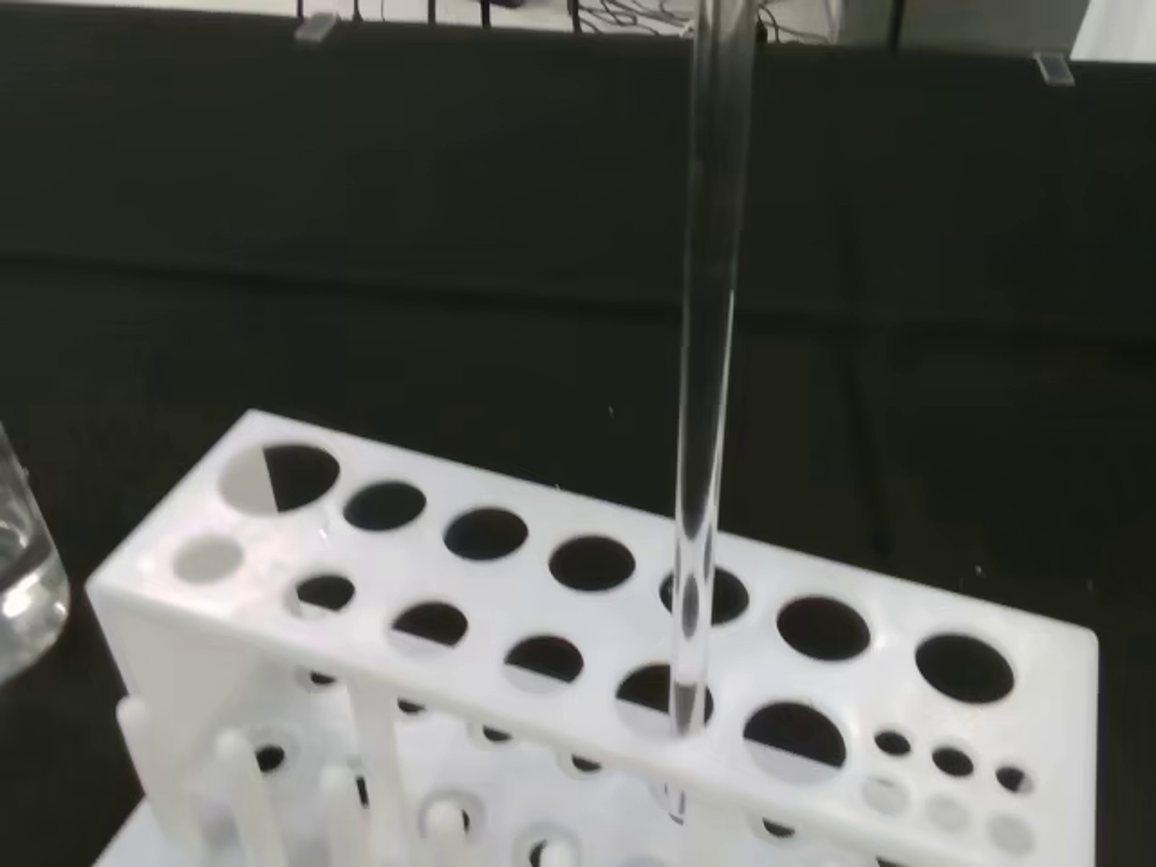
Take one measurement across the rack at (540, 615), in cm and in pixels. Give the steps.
Real size ≈ 23.4 cm
Edges: (107, 638), (1095, 638)
Size in pixels = 1095 - 107 = 988 px
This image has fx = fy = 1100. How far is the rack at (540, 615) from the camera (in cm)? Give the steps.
Distance = focal length * real size / size in pixels = 1100 * 23.4 / 988 = 26.1 cm
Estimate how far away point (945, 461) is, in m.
0.433
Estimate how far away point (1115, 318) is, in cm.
50.9
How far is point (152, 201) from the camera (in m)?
0.576
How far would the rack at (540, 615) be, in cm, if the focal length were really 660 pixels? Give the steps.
Distance = focal length * real size / size in pixels = 660 * 23.4 / 988 = 15.6 cm
